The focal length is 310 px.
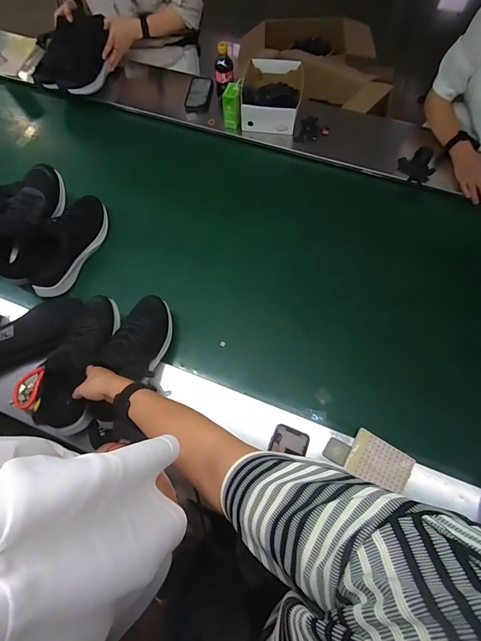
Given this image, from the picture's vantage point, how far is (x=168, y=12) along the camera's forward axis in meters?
1.104

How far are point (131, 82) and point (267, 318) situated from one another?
3.890 feet

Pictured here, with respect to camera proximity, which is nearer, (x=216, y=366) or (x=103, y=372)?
(x=103, y=372)

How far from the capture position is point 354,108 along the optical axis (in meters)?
1.113

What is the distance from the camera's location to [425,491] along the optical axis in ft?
2.117

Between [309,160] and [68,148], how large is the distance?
850 millimetres

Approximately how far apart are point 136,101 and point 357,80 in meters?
0.905

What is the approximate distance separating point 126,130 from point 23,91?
0.504 metres

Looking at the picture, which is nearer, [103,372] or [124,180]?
[103,372]

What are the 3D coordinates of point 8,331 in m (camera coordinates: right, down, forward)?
(-0.566, 0.026, 0.762)

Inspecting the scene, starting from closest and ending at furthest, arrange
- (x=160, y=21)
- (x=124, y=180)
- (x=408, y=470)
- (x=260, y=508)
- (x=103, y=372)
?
1. (x=260, y=508)
2. (x=103, y=372)
3. (x=408, y=470)
4. (x=124, y=180)
5. (x=160, y=21)

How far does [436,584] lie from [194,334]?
692 millimetres

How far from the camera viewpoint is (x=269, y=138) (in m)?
1.052

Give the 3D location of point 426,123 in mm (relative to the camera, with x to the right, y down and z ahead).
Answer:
(618, -654, 1042)

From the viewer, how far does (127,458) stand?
0.239m

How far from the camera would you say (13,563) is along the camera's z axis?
0.465ft

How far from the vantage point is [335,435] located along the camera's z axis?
0.696m

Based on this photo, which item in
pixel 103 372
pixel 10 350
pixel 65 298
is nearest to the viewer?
pixel 103 372

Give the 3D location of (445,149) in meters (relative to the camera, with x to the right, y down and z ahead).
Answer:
(0.638, -0.534, 0.978)

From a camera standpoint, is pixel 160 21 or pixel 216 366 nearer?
pixel 216 366

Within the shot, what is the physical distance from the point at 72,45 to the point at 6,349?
42.39 inches

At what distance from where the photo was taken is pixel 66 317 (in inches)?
32.21

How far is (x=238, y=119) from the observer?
40.21 inches
